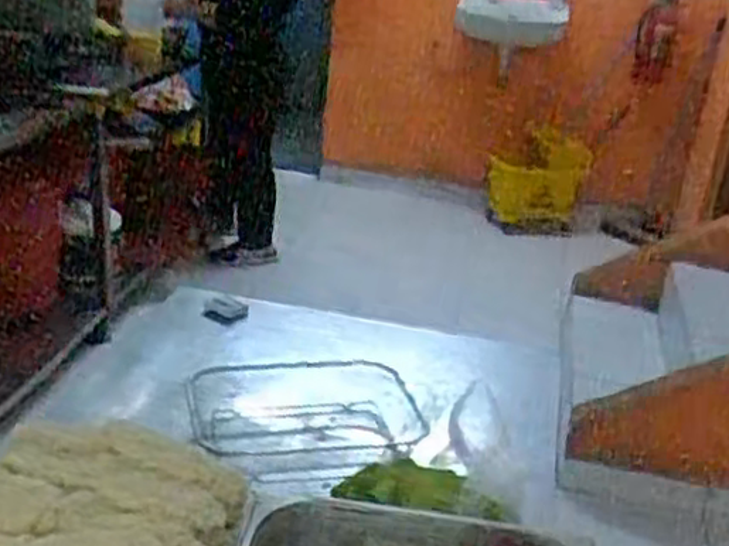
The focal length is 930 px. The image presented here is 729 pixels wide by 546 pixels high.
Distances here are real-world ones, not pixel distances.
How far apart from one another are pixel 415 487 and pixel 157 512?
39.0 cm

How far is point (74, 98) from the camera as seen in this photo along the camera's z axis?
280.9 cm

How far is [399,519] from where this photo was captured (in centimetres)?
89.3

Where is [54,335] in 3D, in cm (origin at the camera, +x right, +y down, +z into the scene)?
(-93.2, 19.0, 277.3)

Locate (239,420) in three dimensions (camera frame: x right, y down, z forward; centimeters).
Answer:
(-17.0, 20.2, 125.6)

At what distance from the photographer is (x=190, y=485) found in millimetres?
919

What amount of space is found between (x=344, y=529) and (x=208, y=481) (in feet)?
0.507

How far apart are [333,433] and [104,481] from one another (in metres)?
0.416

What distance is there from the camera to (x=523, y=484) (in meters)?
1.190

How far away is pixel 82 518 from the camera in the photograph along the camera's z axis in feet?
2.754

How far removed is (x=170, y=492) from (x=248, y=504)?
0.297 ft

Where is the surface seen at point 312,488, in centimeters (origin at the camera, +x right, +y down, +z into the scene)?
(-6.6, 27.2, 115.4)

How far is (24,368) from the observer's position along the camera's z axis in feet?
8.843

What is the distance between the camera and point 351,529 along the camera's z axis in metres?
0.890

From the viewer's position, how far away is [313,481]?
1.156m

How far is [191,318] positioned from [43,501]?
731 mm

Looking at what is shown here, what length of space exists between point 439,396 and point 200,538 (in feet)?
1.990

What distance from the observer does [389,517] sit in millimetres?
894
